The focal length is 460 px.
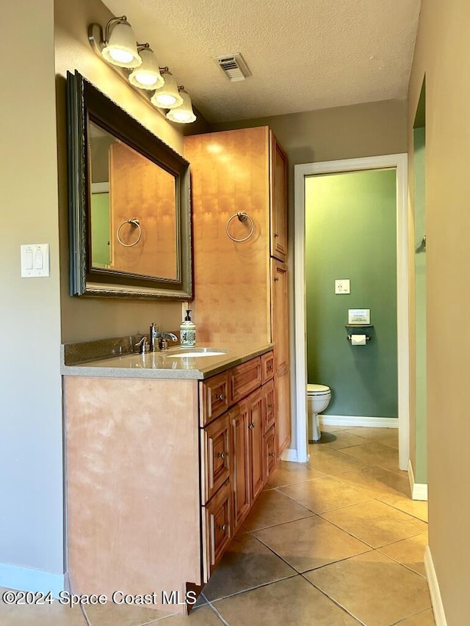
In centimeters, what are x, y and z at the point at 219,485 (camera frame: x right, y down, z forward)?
(-6, 64, 170)

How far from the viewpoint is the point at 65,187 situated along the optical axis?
172 cm

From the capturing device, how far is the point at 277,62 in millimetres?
2504

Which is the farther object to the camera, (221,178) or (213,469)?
(221,178)

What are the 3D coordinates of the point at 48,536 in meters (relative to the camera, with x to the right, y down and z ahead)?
(-0.70, 0.84, 1.71)

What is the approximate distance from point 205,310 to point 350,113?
166 cm

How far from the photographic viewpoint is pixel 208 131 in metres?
3.29

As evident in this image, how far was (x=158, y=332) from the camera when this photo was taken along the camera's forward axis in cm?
230

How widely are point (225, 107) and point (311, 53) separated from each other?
79 cm

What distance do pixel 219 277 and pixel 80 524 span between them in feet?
5.15

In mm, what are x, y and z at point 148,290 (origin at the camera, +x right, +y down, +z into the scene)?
(-440, -116, 2326)

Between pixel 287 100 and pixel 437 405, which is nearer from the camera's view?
pixel 437 405

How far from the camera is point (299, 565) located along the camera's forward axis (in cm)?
190

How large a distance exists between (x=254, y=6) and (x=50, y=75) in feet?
3.24

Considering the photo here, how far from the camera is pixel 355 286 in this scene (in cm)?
405

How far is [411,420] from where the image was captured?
2.70 m

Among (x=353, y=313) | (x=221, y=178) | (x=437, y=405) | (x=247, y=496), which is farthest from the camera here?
(x=353, y=313)

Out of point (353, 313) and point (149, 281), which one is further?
point (353, 313)

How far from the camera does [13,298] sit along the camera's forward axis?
174cm

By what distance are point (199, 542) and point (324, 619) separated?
0.51m

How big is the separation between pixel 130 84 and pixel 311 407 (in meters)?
2.55

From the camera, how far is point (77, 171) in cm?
172

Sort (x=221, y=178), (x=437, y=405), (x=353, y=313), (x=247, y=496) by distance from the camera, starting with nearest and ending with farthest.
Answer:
(x=437, y=405), (x=247, y=496), (x=221, y=178), (x=353, y=313)
